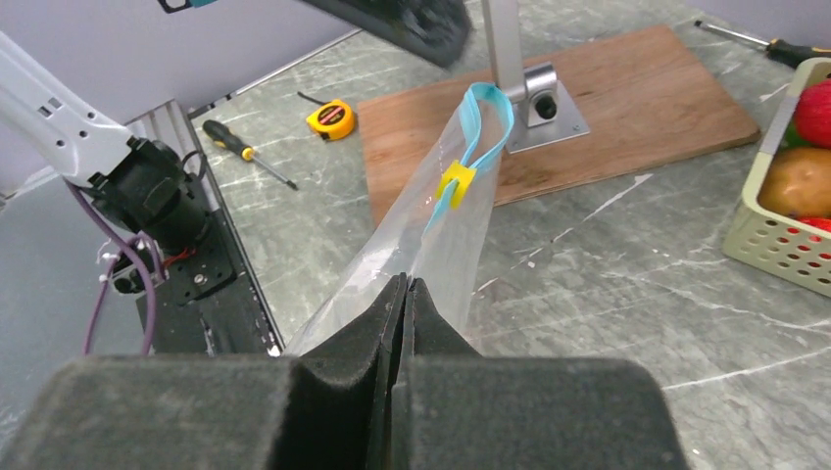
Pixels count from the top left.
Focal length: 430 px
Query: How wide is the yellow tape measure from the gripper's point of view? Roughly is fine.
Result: about 2 inches
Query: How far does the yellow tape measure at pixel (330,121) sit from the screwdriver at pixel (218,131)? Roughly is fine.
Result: about 7 inches
